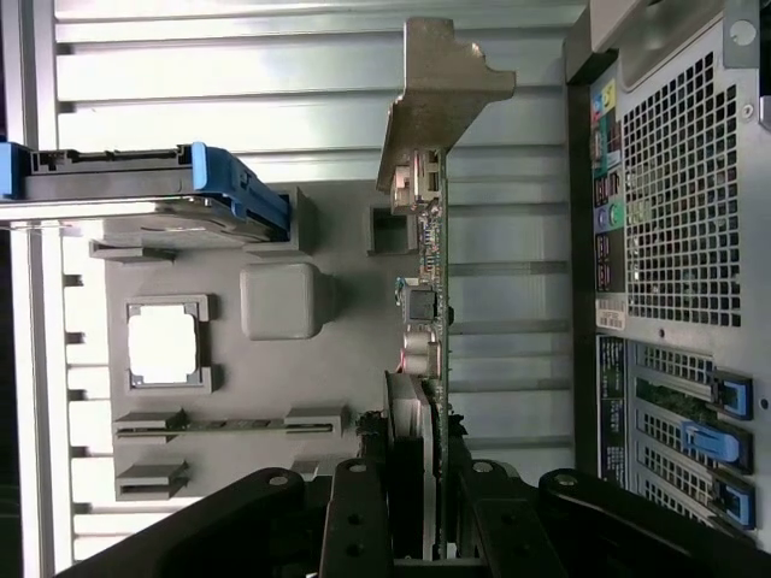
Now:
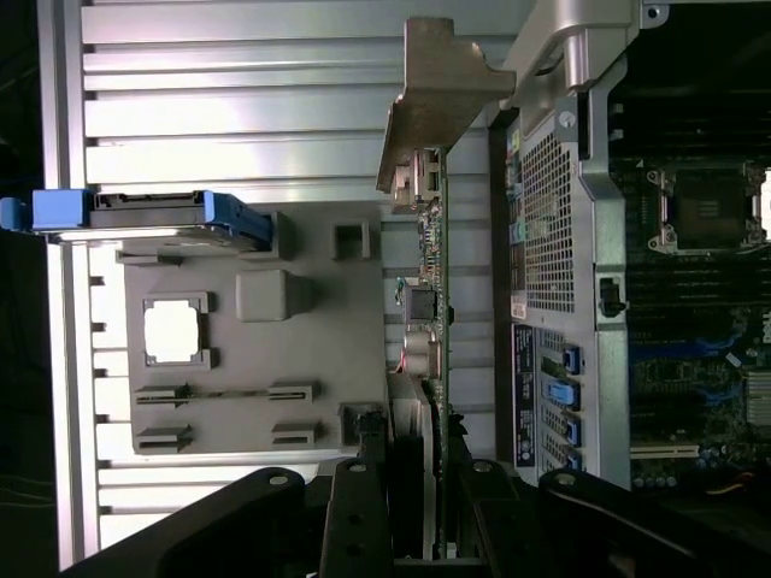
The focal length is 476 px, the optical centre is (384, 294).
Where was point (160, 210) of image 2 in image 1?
[129, 174]
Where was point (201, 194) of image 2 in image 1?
[189, 149]
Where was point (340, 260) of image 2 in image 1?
[376, 254]
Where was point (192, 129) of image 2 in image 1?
[189, 90]
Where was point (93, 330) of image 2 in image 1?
[67, 341]
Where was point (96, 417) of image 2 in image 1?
[72, 449]
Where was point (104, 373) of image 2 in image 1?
[81, 395]
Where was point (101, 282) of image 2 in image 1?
[78, 282]
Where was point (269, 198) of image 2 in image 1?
[290, 176]
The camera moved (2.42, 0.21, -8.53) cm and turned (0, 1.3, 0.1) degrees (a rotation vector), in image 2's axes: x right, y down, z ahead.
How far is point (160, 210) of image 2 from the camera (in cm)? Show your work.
Match in image 1: (129, 174)
Lens distortion: small
Without the rotation = (129, 174) rotated by (0, -1.3, -0.1) degrees = (115, 173)
Shift in x = 115 - 160 = -45 px
Pixels from centre = 115 - 384 = -269 px
Depth = (focal length * move right - pixels from centre * move ahead) / shift = (476 * 2.42 - (-269) * (-8.53)) / (-45) = (1151.92 - 2294.57) / (-45) = -1142.65 / (-45) = 25.4 cm
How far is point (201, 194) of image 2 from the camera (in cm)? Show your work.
Match in image 1: (189, 149)
Lens distortion: small
Without the rotation = (189, 149) rotated by (0, -1.3, -0.1) degrees = (176, 148)
Shift in y = 148 - 194 = -46 px
Pixels from centre = 148 - 294 = -146 px
Depth = (focal length * move down - pixels from centre * move ahead) / shift = (476 * 0.21 - (-146) * (-8.53)) / (-46) = (99.96 - 1245.38) / (-46) = -1145.42 / (-46) = 24.9 cm
